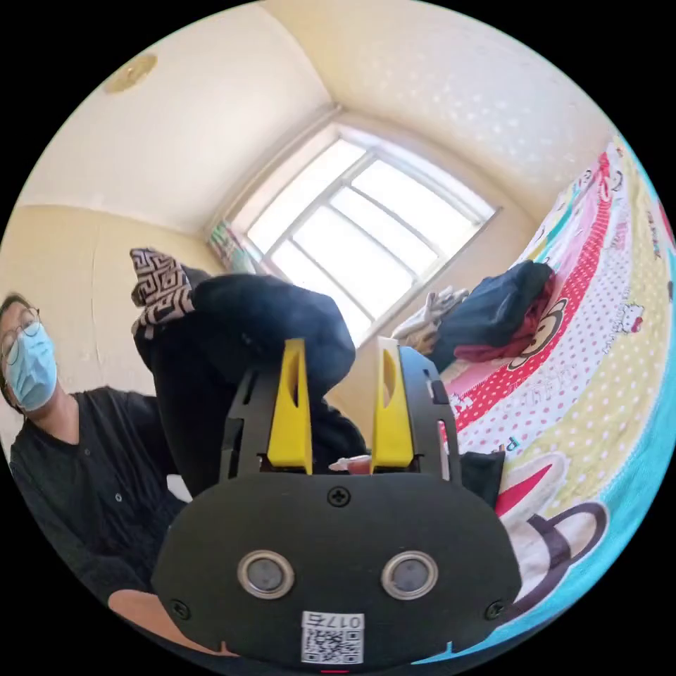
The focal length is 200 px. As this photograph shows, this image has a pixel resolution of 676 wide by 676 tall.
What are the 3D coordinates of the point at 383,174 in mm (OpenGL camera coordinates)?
(426, 1661, -1474)

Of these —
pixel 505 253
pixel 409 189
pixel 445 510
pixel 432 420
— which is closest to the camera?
pixel 445 510

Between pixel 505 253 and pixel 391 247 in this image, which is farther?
pixel 391 247

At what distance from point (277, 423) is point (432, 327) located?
0.583 meters

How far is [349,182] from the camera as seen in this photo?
157.9 centimetres

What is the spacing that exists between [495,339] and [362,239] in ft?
5.021

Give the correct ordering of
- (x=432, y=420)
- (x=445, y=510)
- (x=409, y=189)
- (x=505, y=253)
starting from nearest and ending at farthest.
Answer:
1. (x=445, y=510)
2. (x=432, y=420)
3. (x=505, y=253)
4. (x=409, y=189)

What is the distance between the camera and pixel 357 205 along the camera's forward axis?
5.167 ft

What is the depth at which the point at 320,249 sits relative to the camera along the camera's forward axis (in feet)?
5.610

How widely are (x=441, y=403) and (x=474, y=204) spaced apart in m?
1.893

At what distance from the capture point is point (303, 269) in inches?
69.47

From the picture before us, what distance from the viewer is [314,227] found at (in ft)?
5.640

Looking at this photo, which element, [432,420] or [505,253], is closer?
[432,420]

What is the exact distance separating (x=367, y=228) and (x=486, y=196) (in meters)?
1.063

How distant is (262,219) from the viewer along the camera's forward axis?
75.90 inches

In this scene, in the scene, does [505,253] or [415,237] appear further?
[415,237]

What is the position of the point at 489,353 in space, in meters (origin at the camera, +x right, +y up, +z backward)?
(0.355, -0.020, -0.391)

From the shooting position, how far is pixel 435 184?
4.205ft

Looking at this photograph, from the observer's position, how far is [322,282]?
1.714 m

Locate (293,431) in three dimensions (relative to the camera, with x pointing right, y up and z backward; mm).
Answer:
(-17, -31, -67)

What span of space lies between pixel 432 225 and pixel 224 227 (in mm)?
2040

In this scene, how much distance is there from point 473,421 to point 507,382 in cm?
9.7

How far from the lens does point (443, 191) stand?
1.276 meters
